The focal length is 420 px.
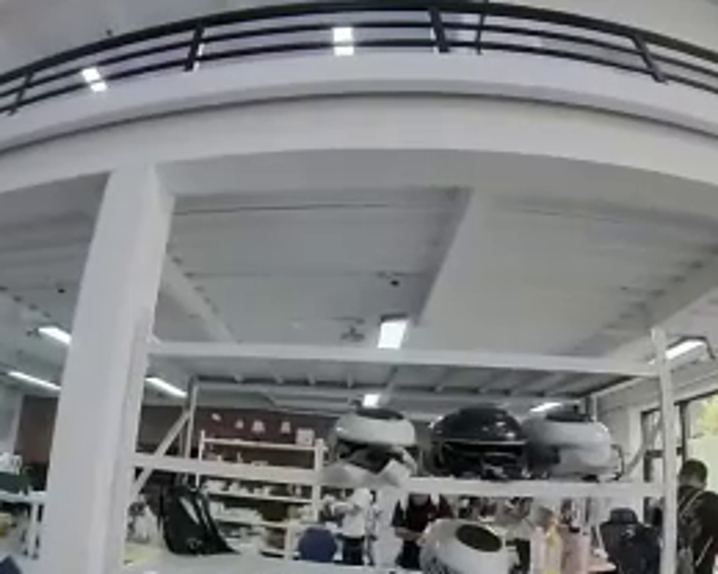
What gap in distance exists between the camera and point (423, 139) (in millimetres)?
1697

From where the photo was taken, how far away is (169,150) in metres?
1.689

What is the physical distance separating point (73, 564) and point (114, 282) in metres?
1.032

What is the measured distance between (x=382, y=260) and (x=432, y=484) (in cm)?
160.1

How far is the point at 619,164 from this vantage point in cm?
167.9

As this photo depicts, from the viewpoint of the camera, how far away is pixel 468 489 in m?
1.203

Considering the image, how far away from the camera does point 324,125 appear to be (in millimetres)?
1724

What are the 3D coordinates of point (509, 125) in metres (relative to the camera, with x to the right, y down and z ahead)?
(0.624, -0.665, 1.732)

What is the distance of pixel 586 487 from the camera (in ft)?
3.981

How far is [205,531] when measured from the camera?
4.882ft

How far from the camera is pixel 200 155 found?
5.462ft

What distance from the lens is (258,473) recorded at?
1.207 metres

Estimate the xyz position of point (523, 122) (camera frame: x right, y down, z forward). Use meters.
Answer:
(0.687, -0.683, 1.740)

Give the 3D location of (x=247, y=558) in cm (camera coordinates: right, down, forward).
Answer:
(-42.6, 112.3, 144.3)

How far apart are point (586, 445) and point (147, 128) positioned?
85.73 inches
